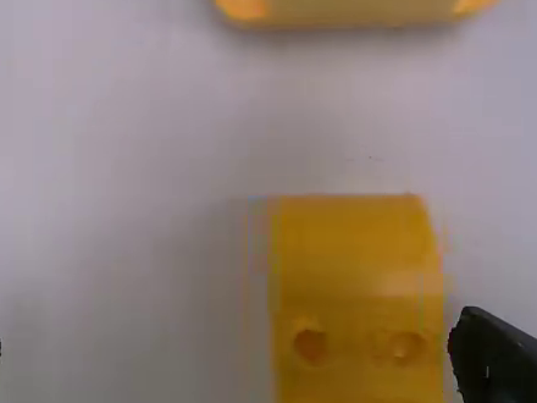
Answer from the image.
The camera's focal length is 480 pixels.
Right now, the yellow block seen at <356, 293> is 1.1 in from the gripper tips.
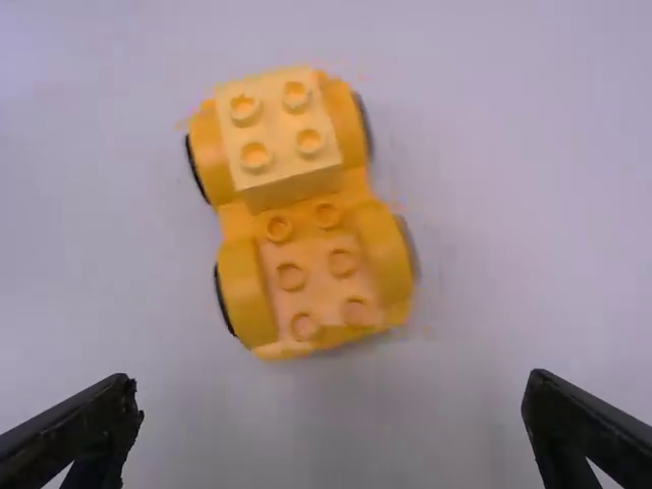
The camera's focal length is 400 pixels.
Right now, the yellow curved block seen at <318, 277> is 1.6 in from the gripper tips.
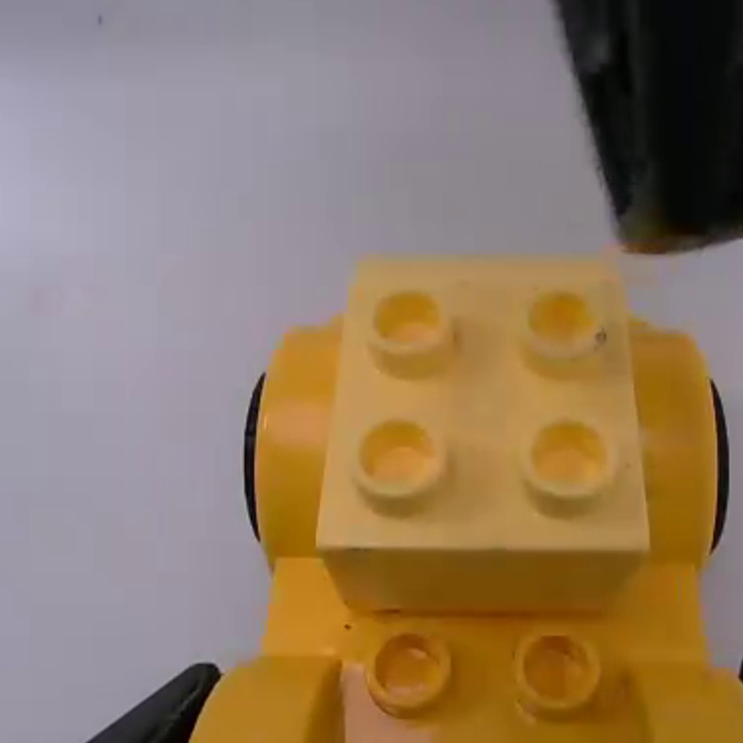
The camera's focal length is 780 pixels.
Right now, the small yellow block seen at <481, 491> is 1.2 in from the gripper tips.
